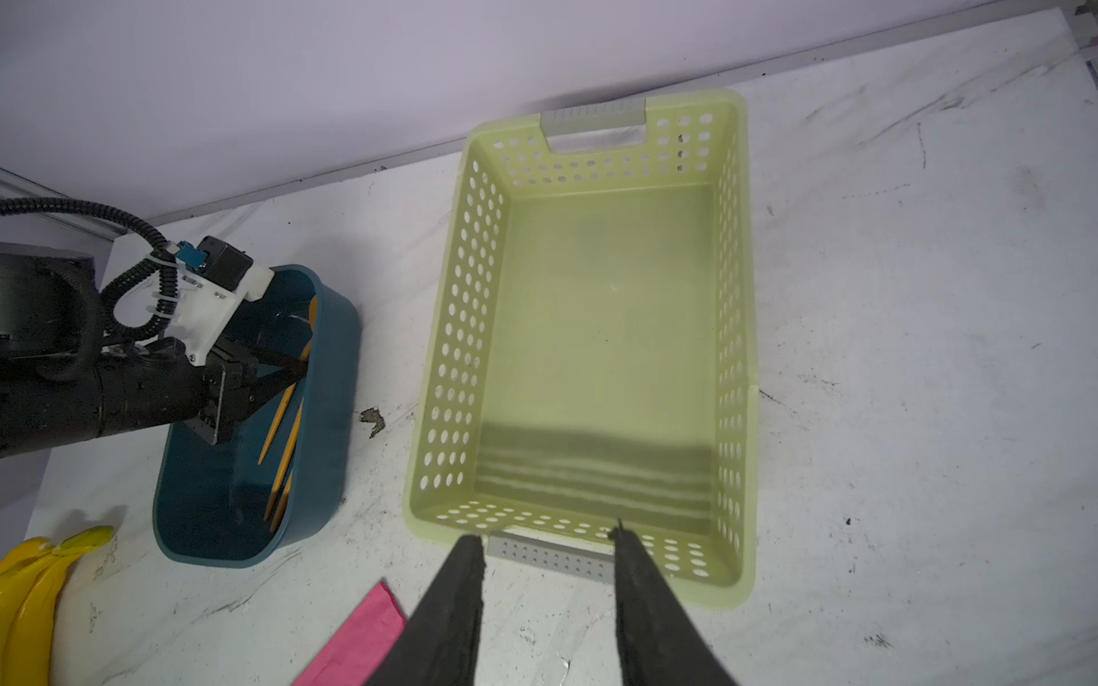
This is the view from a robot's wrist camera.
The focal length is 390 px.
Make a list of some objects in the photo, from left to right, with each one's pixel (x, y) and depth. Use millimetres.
1. dark blue plastic bin: [210, 503], 379 mm
2. pink cloth: [361, 643], 322 mm
3. light green plastic basket: [591, 366], 322 mm

